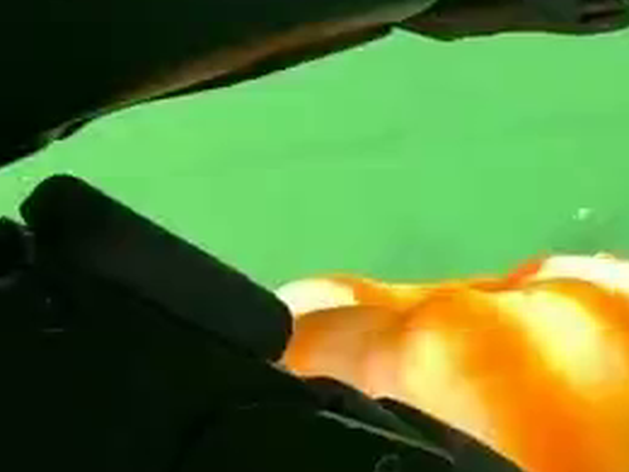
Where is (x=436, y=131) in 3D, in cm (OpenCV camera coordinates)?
(4.3, -3.6, 33.3)

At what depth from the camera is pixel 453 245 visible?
26.5 cm

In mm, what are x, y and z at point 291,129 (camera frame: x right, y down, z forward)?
(-8, -44, 404)

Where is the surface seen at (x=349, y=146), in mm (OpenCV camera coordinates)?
(14, -33, 360)

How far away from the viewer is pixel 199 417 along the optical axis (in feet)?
0.301

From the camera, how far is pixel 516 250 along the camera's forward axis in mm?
246

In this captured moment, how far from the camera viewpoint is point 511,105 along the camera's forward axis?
0.322m

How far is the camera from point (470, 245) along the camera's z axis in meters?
0.260

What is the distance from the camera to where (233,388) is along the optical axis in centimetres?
9.2

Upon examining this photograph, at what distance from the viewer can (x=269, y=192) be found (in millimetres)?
360

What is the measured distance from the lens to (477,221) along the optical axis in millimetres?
269

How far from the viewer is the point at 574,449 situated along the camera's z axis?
0.469 ft
